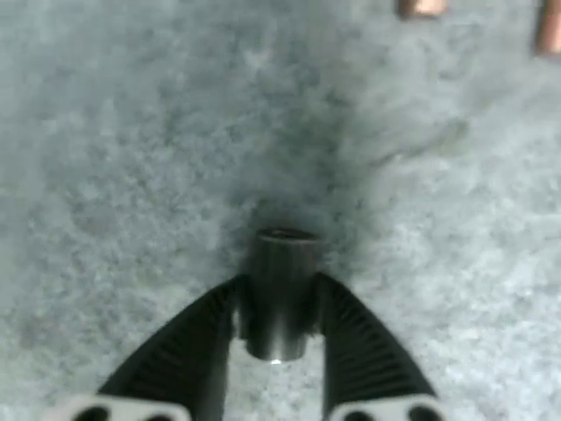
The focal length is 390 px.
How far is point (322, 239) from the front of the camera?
13.2cm

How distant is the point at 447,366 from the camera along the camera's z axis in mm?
141

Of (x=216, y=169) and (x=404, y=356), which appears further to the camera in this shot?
(x=216, y=169)

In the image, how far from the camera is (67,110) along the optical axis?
125 millimetres

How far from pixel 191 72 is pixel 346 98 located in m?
0.050

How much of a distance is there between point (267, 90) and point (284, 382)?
10.3cm

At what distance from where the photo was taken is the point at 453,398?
0.470 ft

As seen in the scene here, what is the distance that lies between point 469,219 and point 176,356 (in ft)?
0.330

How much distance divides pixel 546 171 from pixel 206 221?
11.4 centimetres

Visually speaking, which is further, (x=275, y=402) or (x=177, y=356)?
(x=275, y=402)

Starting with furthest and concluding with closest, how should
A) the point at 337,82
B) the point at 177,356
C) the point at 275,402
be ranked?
the point at 275,402 → the point at 337,82 → the point at 177,356

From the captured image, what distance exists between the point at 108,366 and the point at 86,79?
97mm

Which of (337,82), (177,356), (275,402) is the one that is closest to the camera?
(177,356)

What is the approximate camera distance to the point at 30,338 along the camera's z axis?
136 millimetres

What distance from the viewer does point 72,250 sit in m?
0.132

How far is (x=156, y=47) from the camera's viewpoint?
0.404 ft

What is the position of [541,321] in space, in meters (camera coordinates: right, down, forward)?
(0.089, 0.039, 0.140)

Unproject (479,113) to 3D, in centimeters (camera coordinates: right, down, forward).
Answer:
(6.1, -3.1, 12.7)

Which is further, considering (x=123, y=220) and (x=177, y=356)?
(x=123, y=220)

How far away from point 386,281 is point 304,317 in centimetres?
3.4

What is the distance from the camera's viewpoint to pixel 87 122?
0.413 feet

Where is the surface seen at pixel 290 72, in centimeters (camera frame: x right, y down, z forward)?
(0.0, -4.4, 12.5)

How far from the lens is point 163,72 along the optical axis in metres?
0.124
